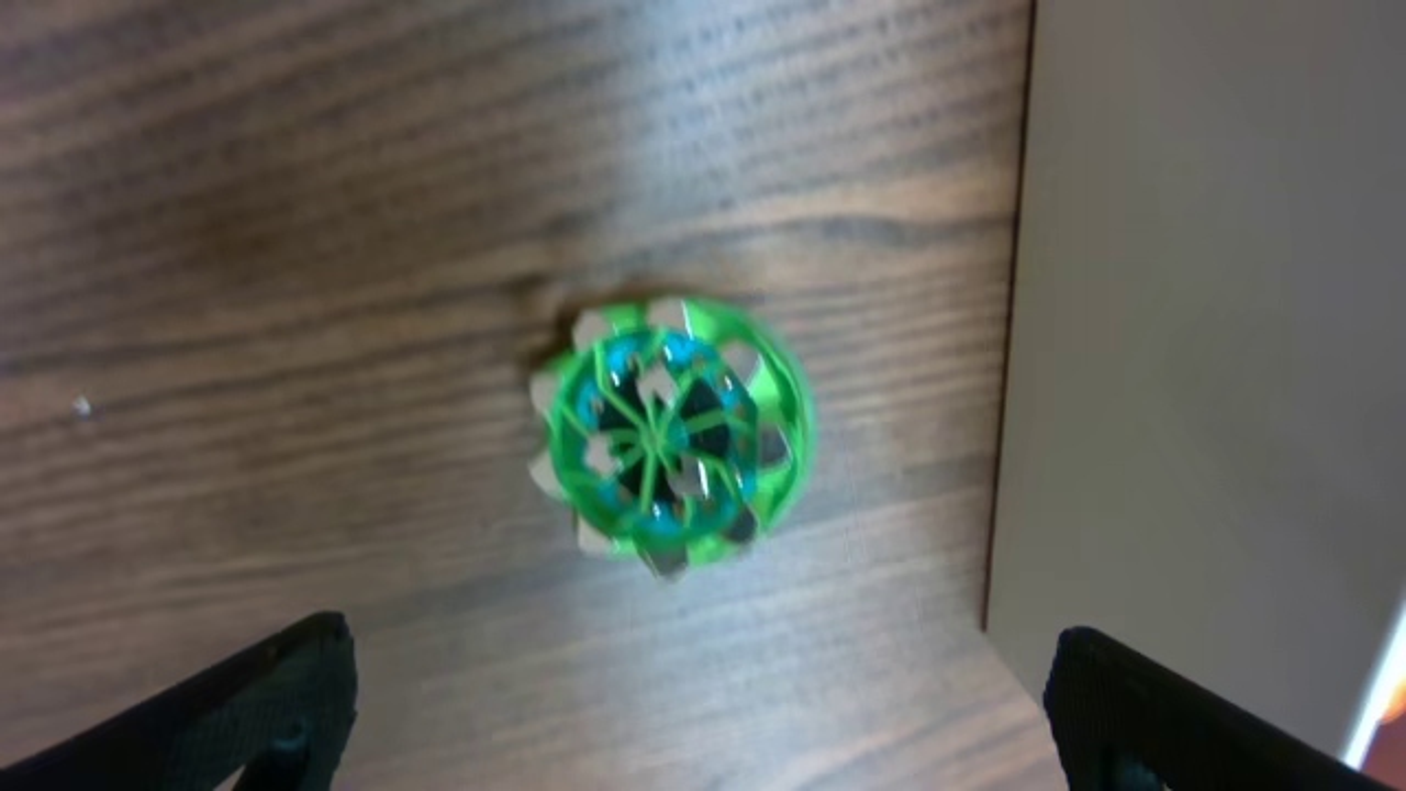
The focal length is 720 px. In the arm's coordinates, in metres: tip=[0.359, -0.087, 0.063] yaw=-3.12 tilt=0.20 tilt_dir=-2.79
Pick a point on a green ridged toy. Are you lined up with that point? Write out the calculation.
Green ridged toy: pixel (675, 407)
Going straight down, the gripper lands at: (663, 505)
Gap right in the image: about 0.003 m
Gap up in the image: about 0.017 m
Image right, in the arm's axes = (cos(yaw), sin(yaw)) = (cos(-3.12), sin(-3.12)) = (-1.000, -0.022)
Image up, in the arm's axes = (-sin(yaw), cos(yaw)) = (0.022, -1.000)
Move = gap right * image right + gap up * image up = 0.003 * (-1.000, -0.022) + 0.017 * (0.022, -1.000) = (-0.003, -0.017) m
Goal = tip + move = (0.359, -0.087) + (-0.003, -0.017) = (0.356, -0.104) m
Distance to move = sqrt((-0.003)^2 + (-0.017)^2) = 0.017 m
Lined up (within 0.02 m)? 0.017 < 0.02, so yes
